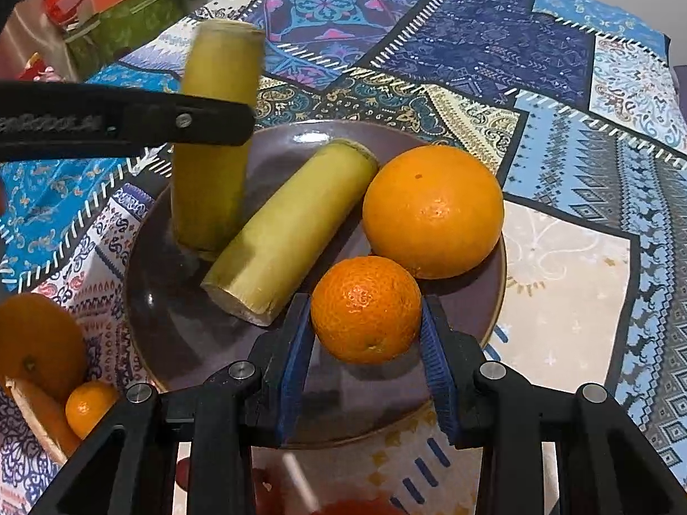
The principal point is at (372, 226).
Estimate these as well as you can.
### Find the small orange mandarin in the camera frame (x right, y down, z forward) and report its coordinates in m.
(0.002, 0.027, 0.104)

